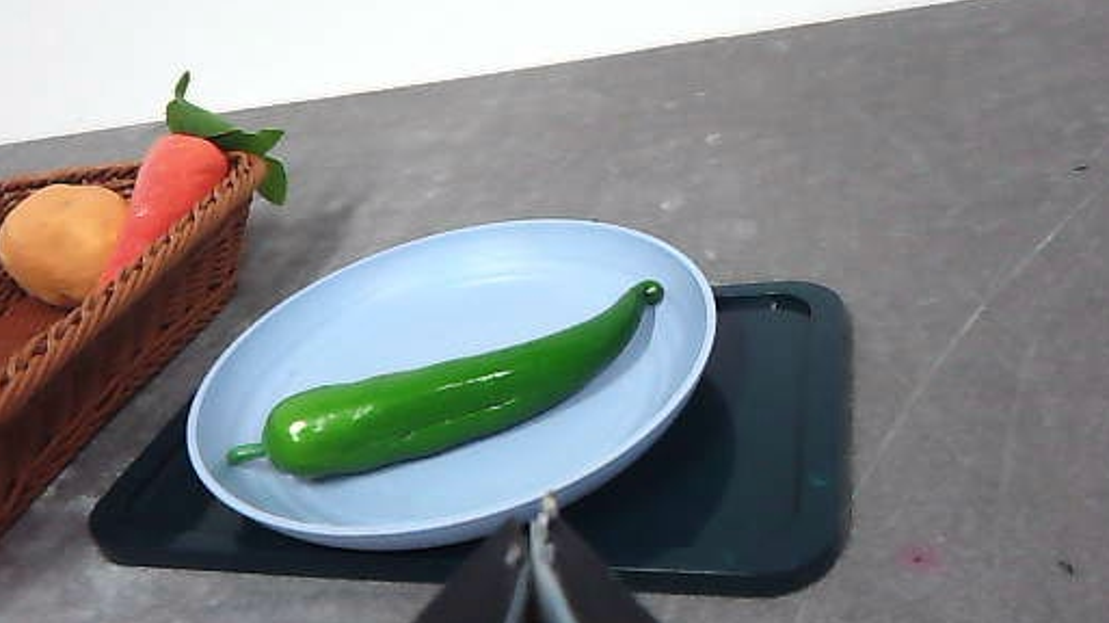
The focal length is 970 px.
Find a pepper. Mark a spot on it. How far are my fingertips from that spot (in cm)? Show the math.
Where the fingertips would meet: pixel (530, 542), depth ≈ 13.4 cm
Pepper: pixel (450, 401), depth ≈ 33.8 cm
Ahead = object depth - fingertip depth = 33.8 - 13.4 = 20.4 cm
Right of the fingertips ≈ -2.8 cm
Down from the fingertips ≈ -0.9 cm
Straight-line distance = sqrt(ahead^2 + right^2 + down^2) = sqrt(20.4^2 + (-2.8)^2 + (-0.9)^2) = 20.6 cm
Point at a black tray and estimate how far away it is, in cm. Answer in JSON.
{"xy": [772, 466], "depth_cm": 31.5}
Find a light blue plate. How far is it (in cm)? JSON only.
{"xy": [472, 295], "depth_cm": 43.6}
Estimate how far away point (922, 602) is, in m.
0.26
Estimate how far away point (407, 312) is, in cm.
43.4
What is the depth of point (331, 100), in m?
0.80
